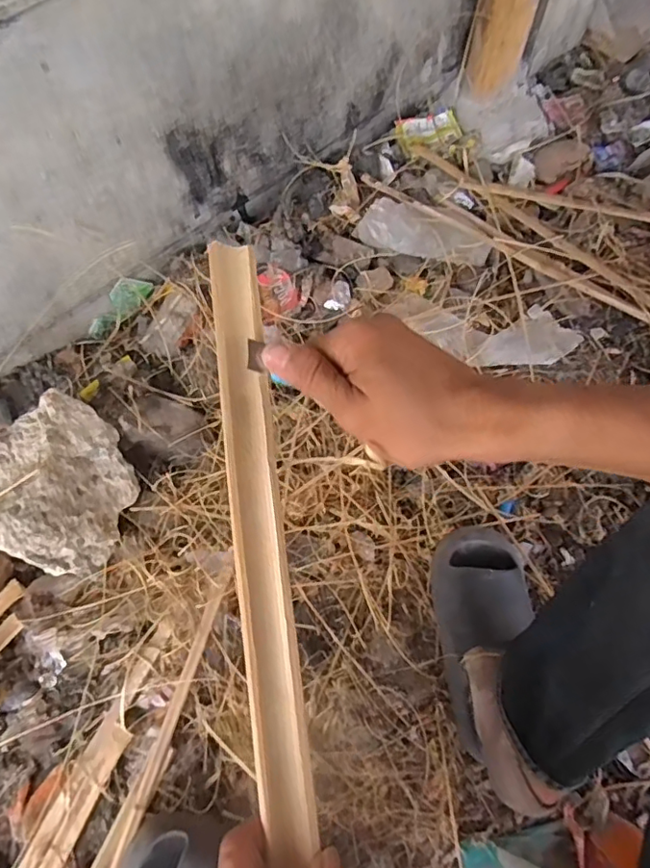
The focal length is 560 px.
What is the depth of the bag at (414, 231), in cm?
96.8
